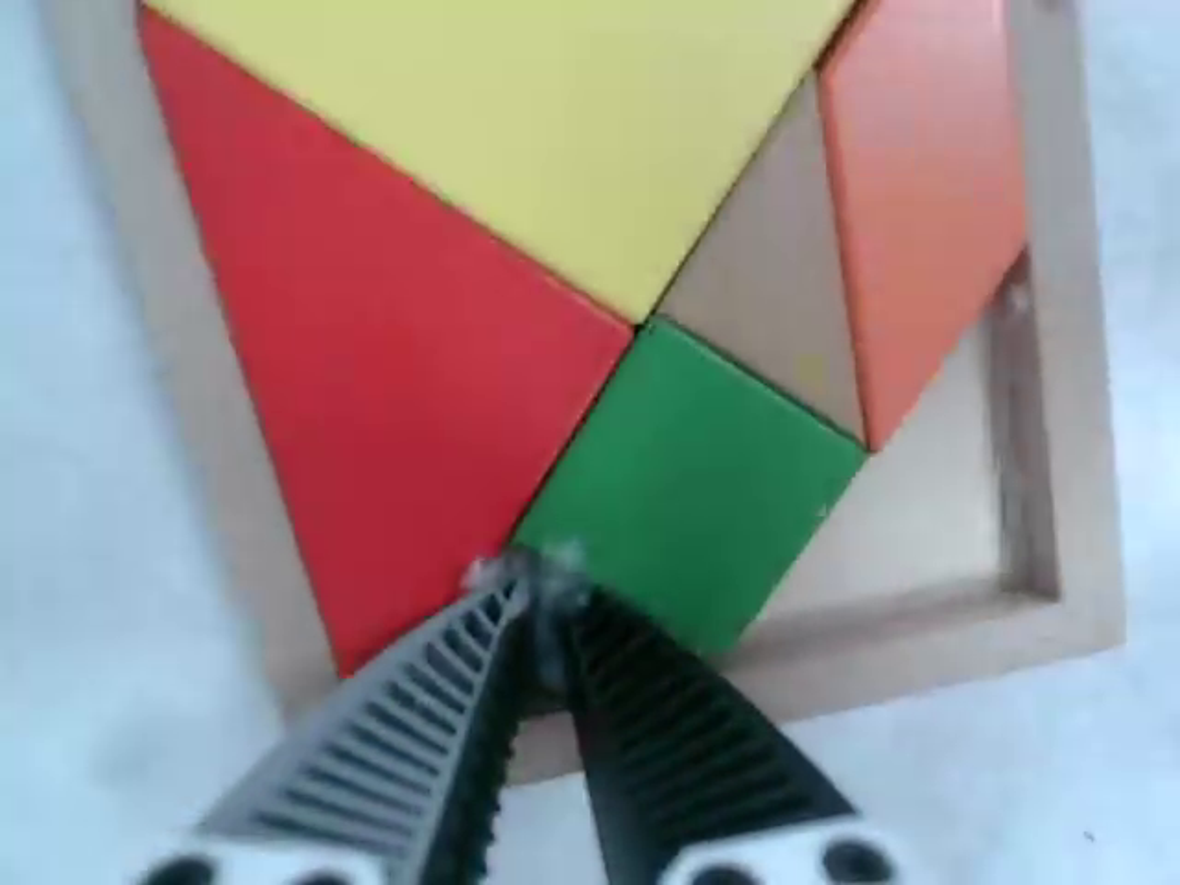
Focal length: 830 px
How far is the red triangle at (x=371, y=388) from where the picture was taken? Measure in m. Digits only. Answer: 0.102
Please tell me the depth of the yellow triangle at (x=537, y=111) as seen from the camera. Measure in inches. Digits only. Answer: 3.8
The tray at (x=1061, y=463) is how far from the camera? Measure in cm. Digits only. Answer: 11.4
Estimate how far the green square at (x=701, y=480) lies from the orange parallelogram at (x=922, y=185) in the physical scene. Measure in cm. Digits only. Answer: 4.5
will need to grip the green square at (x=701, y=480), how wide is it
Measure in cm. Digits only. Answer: 3.4
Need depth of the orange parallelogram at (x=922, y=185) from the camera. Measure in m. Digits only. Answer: 0.101
